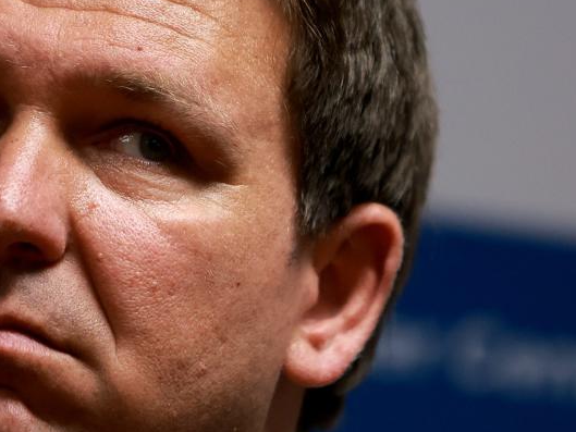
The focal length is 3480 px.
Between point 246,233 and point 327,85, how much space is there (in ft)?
1.25

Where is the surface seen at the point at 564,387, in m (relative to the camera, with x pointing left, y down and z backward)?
(-0.55, 0.34, -6.95)

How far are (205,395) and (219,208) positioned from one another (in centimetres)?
23

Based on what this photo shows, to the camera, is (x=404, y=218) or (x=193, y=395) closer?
(x=193, y=395)

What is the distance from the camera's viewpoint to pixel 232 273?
4340mm

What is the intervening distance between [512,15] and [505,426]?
873 millimetres

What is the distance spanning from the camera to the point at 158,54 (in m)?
4.30

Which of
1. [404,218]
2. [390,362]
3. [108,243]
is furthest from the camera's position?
[390,362]

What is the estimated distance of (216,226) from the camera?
4309 mm

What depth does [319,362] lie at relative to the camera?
472 cm

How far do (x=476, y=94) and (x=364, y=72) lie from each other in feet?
7.44

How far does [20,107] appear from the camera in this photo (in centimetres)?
426

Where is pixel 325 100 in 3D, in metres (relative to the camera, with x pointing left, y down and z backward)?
(-0.05, -0.16, -4.68)

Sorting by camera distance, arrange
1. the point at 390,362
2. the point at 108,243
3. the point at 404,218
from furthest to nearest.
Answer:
the point at 390,362, the point at 404,218, the point at 108,243

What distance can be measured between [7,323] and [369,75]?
102cm

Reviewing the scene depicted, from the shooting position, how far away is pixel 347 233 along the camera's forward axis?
4847mm

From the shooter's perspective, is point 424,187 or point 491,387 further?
point 491,387

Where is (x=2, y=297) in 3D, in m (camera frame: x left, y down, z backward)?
(0.33, 0.09, -4.03)

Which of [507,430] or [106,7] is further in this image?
[507,430]

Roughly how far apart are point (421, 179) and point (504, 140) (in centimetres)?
190

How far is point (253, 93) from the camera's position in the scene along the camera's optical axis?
176 inches

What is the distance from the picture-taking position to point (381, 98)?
16.2 feet

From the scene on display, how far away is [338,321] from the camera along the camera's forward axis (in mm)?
4831
